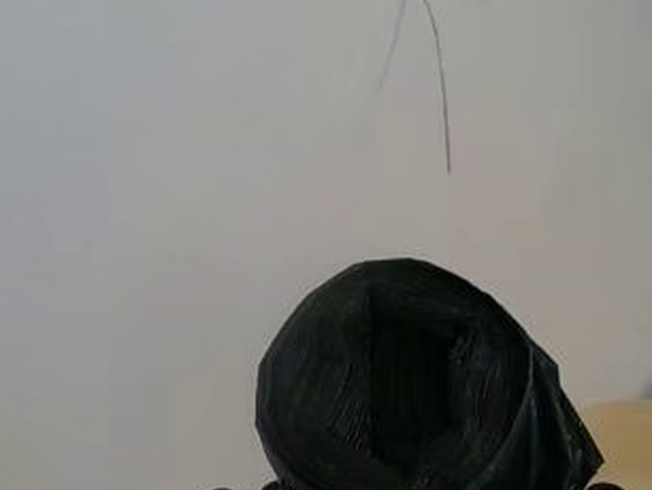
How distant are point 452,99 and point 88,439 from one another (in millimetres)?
263

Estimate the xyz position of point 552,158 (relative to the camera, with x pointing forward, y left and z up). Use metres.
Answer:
(0.562, -0.152, 0.057)

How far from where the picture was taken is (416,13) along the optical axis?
0.426 meters

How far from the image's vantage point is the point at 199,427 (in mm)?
356

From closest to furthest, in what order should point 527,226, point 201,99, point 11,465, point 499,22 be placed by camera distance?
point 11,465 < point 201,99 < point 499,22 < point 527,226

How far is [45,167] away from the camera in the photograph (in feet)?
0.944

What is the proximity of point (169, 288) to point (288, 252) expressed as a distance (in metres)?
0.066

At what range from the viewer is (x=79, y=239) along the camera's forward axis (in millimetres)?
302

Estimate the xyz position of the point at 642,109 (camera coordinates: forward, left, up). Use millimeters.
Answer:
(682, -257, 109)

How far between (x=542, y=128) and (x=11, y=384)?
0.376m

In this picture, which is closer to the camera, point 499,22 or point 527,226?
point 499,22

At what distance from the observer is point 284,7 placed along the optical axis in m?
0.357

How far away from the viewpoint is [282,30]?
35.8 cm

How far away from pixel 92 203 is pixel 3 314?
0.160ft

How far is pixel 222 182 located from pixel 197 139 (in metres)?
0.021

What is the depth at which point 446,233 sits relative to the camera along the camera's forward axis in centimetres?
47.8

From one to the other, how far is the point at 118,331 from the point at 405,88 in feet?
0.639

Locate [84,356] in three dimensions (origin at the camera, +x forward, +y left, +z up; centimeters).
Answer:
(31.0, 8.8, -4.1)

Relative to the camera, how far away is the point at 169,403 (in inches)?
13.50

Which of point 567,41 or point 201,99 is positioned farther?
point 567,41

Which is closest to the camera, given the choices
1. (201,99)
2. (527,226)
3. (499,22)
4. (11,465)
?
(11,465)

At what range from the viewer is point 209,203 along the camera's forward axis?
34.2cm

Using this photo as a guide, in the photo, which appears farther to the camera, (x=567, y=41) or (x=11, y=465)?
(x=567, y=41)
